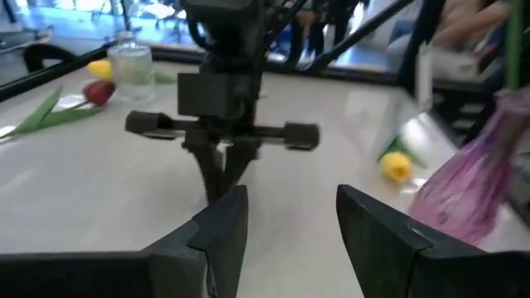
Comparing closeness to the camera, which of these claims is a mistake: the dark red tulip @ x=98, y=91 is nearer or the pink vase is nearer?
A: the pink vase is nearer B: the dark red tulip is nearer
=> B: the dark red tulip is nearer
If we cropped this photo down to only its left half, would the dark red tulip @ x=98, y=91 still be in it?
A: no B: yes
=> B: yes
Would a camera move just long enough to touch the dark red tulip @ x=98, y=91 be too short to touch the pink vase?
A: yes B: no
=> B: no
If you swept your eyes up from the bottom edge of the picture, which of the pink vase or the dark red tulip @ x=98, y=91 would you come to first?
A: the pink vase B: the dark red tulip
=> A: the pink vase
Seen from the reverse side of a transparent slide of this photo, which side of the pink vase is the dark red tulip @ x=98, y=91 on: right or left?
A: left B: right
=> B: right
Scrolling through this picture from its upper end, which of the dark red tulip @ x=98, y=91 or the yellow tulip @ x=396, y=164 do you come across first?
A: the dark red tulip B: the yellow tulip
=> A: the dark red tulip
